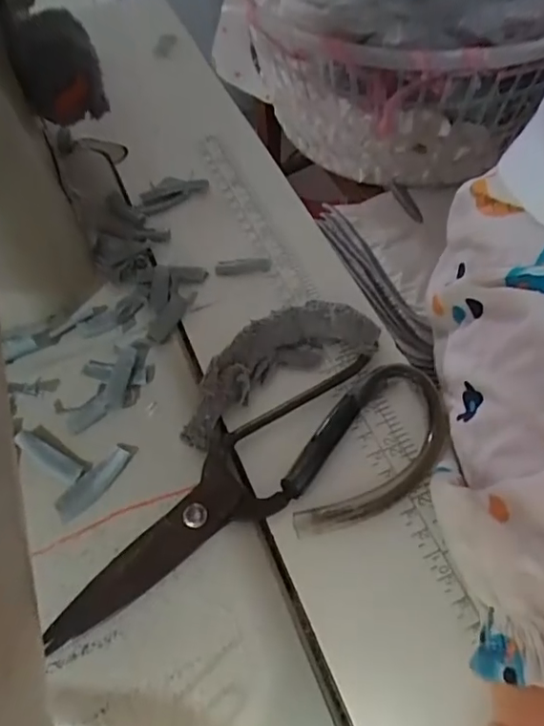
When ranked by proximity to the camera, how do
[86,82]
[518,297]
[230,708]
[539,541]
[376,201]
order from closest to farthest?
[539,541]
[230,708]
[518,297]
[86,82]
[376,201]

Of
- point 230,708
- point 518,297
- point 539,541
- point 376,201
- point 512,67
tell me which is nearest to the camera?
point 539,541

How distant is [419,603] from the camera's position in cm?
22.8

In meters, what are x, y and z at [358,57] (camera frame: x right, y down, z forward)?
(0.092, -0.325, 0.590)

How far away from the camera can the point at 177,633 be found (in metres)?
0.225

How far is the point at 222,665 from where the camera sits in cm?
21.8

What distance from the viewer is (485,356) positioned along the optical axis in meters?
0.238

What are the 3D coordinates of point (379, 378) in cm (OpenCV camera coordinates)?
(5.2, 0.8, 27.0)

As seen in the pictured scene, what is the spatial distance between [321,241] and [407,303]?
0.173 m

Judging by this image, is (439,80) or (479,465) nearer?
(479,465)

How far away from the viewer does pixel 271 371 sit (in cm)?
28.0

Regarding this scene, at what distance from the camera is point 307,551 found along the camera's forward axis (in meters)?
0.239

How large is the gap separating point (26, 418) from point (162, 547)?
0.336 ft

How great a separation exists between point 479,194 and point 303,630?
0.703 ft

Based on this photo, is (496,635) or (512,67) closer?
(496,635)

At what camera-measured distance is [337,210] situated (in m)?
0.714

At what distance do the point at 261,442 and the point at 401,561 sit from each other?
8.2 centimetres

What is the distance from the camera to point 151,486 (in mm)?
257

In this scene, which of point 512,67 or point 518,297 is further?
point 512,67

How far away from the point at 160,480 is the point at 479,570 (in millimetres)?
141

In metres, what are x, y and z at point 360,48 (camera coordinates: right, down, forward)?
(0.091, -0.324, 0.570)

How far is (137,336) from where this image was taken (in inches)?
11.78

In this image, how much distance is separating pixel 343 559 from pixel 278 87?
2.146 ft
